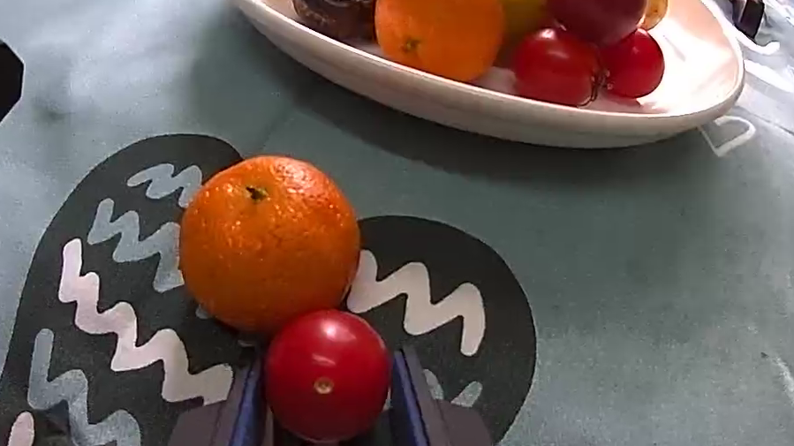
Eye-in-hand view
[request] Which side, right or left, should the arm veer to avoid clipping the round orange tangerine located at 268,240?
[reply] right
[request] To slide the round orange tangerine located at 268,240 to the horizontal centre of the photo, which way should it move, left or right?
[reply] right
